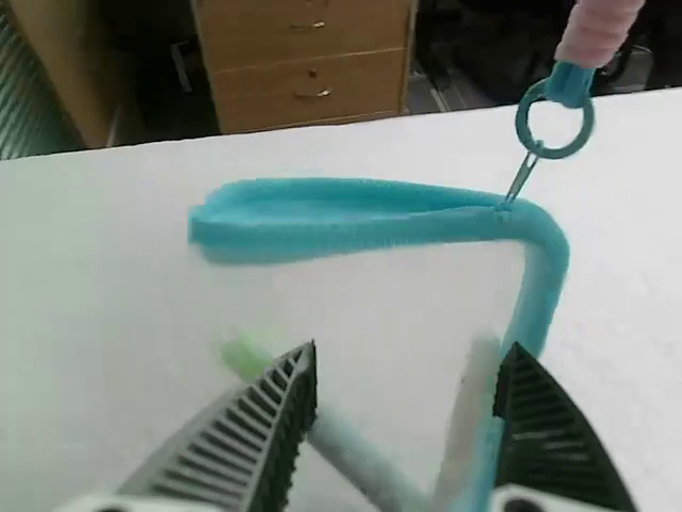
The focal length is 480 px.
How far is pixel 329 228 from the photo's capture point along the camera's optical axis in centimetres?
41.6

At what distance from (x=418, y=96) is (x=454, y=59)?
33.5 cm

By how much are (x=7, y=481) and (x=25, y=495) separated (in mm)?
16

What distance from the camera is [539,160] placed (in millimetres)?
470

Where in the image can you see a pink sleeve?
[597, 26]

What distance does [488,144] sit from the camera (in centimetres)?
48.8

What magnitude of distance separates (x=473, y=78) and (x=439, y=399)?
185.9 cm

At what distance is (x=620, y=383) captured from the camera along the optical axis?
0.322 meters

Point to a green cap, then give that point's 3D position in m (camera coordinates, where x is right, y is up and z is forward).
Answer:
(246, 357), at (-0.067, -0.071, 0.336)

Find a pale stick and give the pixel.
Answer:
(469,396)

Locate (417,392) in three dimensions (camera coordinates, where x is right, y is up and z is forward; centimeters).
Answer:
(4.9, -9.0, 32.0)

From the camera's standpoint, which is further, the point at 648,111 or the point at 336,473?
the point at 648,111

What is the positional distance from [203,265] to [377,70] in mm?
1021

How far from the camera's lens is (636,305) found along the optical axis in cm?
36.2

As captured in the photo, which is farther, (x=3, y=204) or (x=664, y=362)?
(x=3, y=204)

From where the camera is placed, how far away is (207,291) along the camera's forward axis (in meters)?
0.375

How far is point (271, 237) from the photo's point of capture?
1.345 ft

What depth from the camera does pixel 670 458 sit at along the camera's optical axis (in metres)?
0.290

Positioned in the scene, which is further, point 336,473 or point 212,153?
point 212,153

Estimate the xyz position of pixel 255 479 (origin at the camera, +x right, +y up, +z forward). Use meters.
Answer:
(-0.015, -0.039, 0.085)
